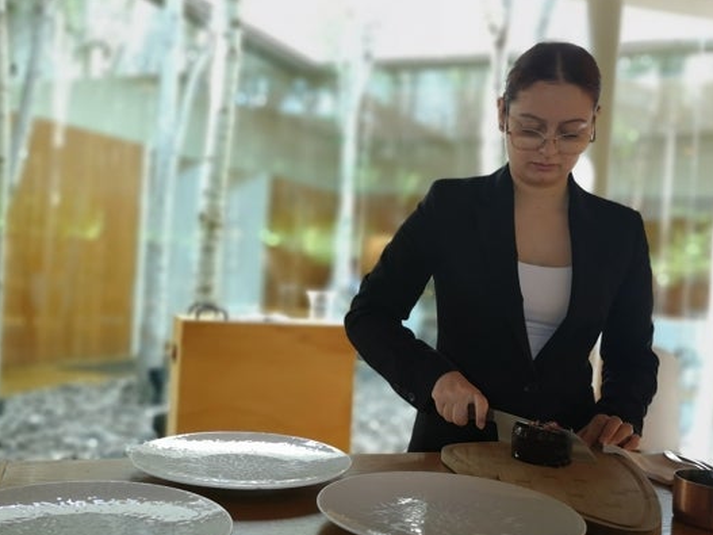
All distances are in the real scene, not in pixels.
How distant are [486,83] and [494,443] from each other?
469 centimetres

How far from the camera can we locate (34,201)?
13.8 ft

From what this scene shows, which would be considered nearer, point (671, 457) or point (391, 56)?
point (671, 457)

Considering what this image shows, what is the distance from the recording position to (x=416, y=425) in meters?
1.67

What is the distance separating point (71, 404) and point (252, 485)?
3.73m

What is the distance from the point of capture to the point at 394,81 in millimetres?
5731

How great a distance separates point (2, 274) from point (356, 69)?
110 inches

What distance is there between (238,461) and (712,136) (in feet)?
18.6

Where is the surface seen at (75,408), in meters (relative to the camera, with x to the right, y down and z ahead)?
(-1.61, 0.81, 4.55)

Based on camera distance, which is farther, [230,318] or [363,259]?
[363,259]

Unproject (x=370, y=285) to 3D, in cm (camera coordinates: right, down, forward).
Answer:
(3, 4, 161)

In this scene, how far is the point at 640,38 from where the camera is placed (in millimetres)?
5654

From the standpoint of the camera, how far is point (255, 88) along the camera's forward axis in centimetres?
510

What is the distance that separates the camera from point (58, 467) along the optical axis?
126 cm

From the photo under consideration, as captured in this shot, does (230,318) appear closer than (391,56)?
Yes

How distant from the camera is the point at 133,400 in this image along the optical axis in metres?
4.75

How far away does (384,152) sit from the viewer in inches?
229

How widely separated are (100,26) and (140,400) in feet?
7.18

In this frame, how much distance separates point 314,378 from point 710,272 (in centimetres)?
391

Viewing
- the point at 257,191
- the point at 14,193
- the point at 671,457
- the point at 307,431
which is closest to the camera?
the point at 671,457

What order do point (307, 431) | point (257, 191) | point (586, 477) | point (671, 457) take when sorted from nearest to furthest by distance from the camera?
point (586, 477)
point (671, 457)
point (307, 431)
point (257, 191)

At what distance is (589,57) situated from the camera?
1.52m

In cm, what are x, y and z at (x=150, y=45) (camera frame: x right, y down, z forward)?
(-123, -133, 467)
